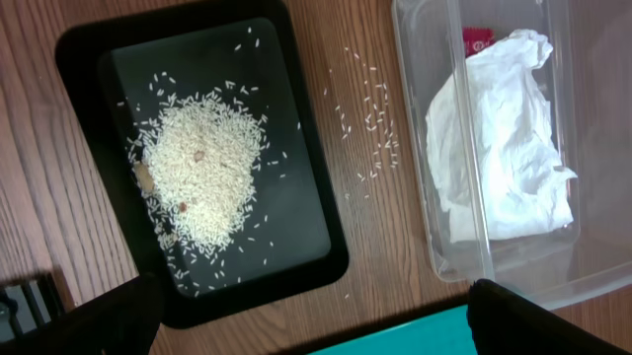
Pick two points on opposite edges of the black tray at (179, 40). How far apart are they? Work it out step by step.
Physical span ≈ 20.7 cm
Edges: (104, 184), (316, 131)
Span in pixels = √((316 - 104)² + (184 - 131)²) = 219 px
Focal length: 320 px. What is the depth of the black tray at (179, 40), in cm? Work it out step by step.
Depth = focal length · physical span / span in pixels = 320 · 20.7 / 219 = 30.2 cm
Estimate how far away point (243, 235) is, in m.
0.328
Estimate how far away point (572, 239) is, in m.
0.392
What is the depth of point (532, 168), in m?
0.321
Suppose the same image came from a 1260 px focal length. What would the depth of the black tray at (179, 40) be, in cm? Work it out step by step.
Depth = focal length · physical span / span in pixels = 1260 · 20.7 / 219 = 119.1 cm
